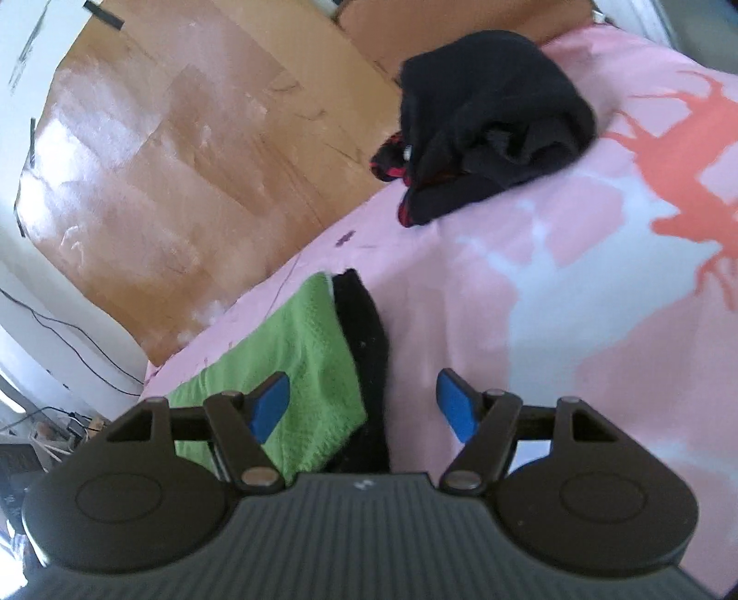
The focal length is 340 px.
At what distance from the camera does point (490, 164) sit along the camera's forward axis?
0.785 feet

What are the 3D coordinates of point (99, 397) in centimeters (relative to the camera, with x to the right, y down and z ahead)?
(-70.4, 25.4, 76.5)

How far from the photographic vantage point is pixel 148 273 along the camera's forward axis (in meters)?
0.616

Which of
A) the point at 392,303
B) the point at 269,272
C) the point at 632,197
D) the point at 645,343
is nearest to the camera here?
the point at 645,343

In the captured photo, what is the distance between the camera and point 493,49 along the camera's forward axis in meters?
0.246

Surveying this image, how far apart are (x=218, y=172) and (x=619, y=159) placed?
507mm

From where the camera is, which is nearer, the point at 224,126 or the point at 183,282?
the point at 224,126

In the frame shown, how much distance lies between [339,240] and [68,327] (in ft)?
2.806

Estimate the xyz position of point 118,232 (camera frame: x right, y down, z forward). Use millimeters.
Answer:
(-453, -134, 559)

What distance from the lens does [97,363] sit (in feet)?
2.608

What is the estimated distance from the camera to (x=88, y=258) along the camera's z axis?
0.596 metres

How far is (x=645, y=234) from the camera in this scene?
0.465ft

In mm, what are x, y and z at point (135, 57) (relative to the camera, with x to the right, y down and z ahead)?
(-333, -369, 358)

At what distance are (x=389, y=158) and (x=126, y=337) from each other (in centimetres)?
78.6

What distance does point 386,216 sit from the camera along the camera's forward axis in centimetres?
39.5

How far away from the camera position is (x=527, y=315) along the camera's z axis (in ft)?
0.566

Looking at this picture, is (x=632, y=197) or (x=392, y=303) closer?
(x=632, y=197)

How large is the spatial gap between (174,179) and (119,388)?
2.164ft

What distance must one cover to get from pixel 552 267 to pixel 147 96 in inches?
22.13

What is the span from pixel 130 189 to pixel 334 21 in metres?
0.424

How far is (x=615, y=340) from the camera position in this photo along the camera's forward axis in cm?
12.7

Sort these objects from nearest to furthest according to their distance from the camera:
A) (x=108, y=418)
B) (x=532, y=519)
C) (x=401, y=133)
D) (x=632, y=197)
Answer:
(x=532, y=519)
(x=632, y=197)
(x=401, y=133)
(x=108, y=418)

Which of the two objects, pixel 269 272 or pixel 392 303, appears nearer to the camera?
pixel 392 303
